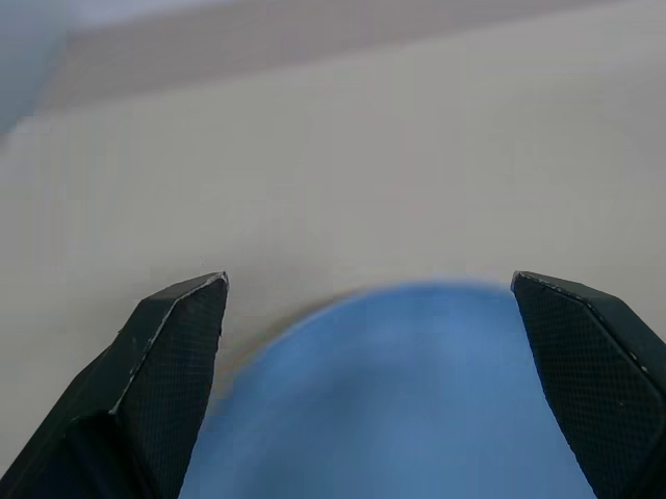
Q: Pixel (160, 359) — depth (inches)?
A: Maybe 2.6 in.
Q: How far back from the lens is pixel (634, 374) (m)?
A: It's 0.061 m away.
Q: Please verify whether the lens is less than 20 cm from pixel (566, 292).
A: yep
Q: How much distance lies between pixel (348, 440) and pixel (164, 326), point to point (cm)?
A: ~10.8 cm
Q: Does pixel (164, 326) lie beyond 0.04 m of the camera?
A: yep
